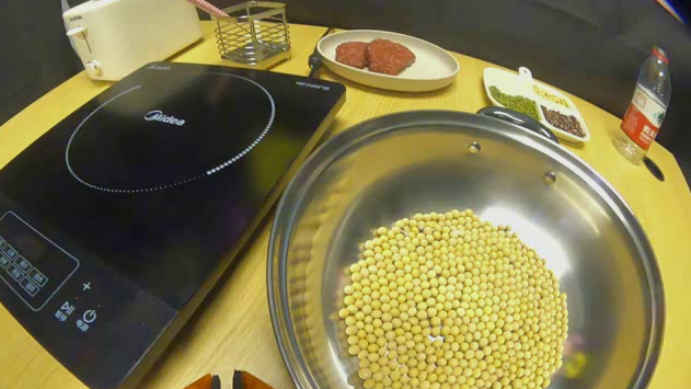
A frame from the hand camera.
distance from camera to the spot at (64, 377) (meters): 0.139
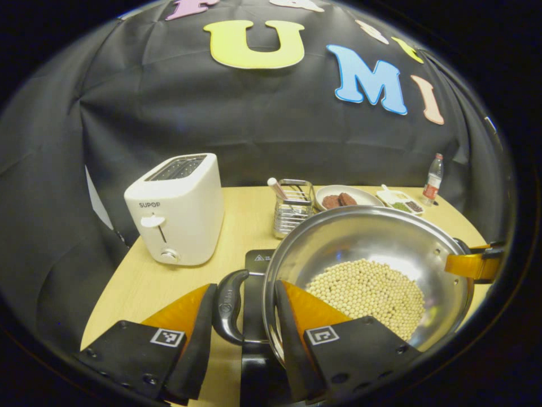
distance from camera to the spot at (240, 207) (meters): 0.499
